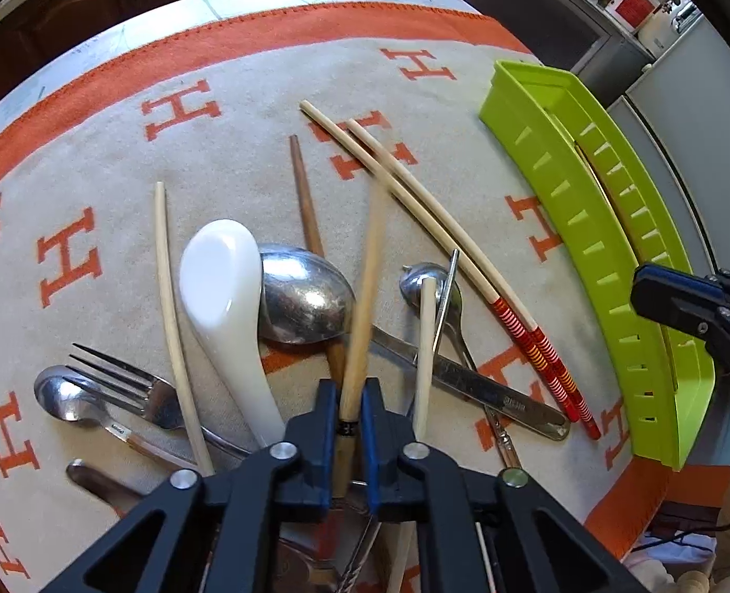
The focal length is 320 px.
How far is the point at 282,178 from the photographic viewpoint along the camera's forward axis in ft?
0.468

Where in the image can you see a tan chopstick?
[367, 278]

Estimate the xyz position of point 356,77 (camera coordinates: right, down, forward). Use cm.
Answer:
(-0.3, -14.1, 17.3)

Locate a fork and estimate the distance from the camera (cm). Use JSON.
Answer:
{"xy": [125, 382], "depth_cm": 10.4}

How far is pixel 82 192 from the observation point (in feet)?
0.386

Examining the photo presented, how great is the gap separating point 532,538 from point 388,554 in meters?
0.092

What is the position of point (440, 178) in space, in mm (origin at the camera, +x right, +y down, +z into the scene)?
(41, -64, 163)

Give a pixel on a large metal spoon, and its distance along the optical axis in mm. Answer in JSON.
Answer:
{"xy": [301, 299], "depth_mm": 114}

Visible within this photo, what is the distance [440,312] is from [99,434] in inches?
6.36

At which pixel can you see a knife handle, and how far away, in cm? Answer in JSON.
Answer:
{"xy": [490, 394], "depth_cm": 13.1}

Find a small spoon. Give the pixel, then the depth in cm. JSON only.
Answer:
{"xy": [413, 284], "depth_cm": 13.7}

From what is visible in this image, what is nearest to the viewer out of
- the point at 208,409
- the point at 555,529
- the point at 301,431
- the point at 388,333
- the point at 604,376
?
the point at 555,529

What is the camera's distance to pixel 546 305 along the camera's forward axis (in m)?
0.158

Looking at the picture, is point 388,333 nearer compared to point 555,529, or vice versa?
point 555,529

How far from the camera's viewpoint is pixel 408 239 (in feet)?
0.486

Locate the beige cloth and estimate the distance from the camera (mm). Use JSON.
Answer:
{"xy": [97, 173], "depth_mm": 122}

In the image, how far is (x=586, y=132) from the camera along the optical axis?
19.2 cm

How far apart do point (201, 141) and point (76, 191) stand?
80mm

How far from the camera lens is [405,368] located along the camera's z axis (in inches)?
5.19

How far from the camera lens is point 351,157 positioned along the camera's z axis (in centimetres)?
15.4

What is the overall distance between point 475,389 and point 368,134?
137 mm

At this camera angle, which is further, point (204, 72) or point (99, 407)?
point (204, 72)

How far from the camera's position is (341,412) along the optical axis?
107mm
